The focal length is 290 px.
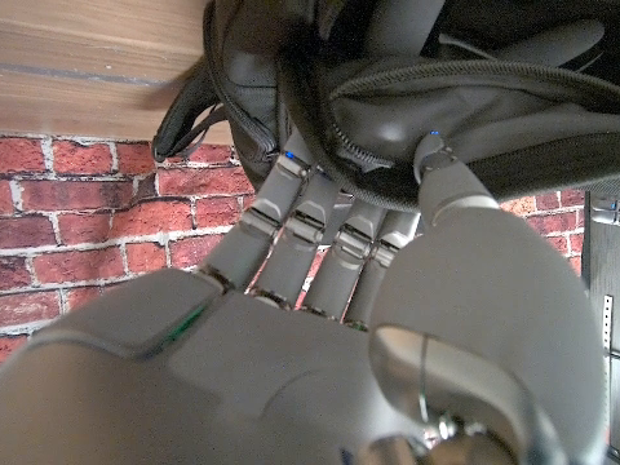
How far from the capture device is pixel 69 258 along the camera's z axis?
0.67m

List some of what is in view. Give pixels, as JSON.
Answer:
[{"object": "backpack", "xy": [477, 91]}]

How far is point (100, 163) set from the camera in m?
0.67

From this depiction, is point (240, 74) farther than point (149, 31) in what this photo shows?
No

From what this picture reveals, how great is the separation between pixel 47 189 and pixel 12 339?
27.8 cm

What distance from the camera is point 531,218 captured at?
0.84 meters

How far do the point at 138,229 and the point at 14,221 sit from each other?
21.7 cm

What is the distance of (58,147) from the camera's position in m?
0.65

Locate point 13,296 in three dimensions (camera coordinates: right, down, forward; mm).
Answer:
(-562, 117, 647)

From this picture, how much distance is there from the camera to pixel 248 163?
31.6cm

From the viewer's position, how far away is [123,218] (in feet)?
2.16

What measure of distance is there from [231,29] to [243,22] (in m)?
0.01

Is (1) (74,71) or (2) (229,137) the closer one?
(1) (74,71)

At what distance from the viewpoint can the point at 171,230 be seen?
0.63 m

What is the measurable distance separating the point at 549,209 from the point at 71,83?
116.9 cm

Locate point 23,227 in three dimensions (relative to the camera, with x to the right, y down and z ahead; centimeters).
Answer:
(-53.8, -0.6, 64.4)

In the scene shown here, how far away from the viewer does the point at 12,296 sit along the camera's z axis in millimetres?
647

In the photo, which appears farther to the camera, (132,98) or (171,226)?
(171,226)
